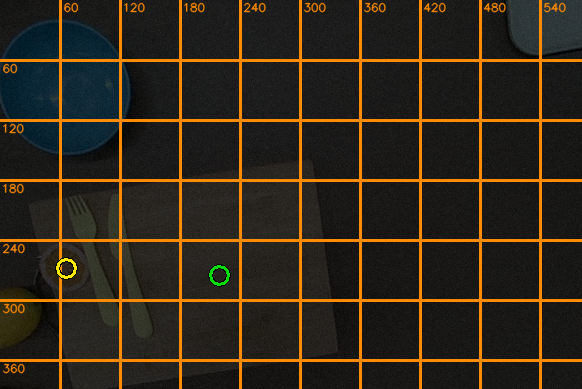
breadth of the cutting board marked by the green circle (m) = 0.238
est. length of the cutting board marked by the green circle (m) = 0.338
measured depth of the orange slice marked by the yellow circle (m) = 0.552
